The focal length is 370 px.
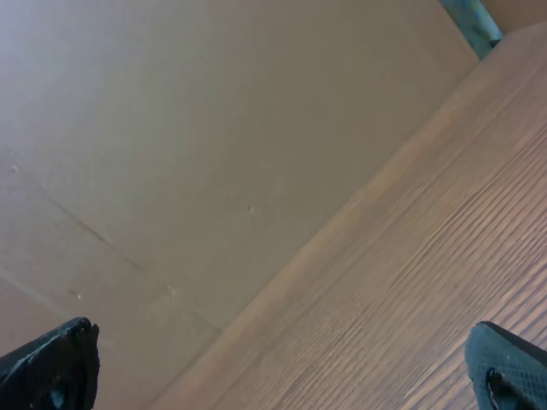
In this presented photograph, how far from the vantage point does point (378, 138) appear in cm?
62.3

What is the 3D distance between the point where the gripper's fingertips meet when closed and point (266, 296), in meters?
0.532

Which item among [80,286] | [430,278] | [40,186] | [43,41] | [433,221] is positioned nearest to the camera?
[430,278]

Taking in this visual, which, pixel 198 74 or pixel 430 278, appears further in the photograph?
pixel 198 74

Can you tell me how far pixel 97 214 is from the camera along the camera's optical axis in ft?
1.929

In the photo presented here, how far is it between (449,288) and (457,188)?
5.66 inches

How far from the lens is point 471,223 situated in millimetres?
361

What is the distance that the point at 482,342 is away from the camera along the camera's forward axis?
8.7 cm

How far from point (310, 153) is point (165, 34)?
282 millimetres

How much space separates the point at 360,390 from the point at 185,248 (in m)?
0.381

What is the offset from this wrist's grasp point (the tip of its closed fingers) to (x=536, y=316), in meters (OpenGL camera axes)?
(0.178, -0.043, -0.152)

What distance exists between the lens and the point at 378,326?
36.1 centimetres

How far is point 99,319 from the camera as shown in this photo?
625 mm

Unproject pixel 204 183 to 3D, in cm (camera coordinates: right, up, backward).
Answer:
(-11.0, 3.4, -60.0)

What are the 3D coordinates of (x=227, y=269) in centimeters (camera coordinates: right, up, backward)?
(-7.7, -10.9, -63.4)

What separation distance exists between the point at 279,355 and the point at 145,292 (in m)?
0.279

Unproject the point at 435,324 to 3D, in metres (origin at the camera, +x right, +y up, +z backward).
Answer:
(0.139, -0.102, -0.309)

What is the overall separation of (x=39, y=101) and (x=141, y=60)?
6.19 inches

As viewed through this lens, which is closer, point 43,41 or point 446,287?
point 446,287

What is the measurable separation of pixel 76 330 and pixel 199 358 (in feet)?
2.004

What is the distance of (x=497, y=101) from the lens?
48.1 cm

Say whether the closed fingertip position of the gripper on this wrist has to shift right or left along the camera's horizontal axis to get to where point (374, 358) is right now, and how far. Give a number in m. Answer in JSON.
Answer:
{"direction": "right", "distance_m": 0.089}

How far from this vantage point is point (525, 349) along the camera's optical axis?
74 mm

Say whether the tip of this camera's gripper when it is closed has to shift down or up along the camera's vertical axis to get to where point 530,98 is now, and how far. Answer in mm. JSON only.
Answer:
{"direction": "up", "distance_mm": 164}

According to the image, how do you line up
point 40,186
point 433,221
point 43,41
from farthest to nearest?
point 40,186, point 43,41, point 433,221

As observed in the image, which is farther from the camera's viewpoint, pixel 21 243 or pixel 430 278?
pixel 21 243

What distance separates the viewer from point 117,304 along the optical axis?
0.623 metres
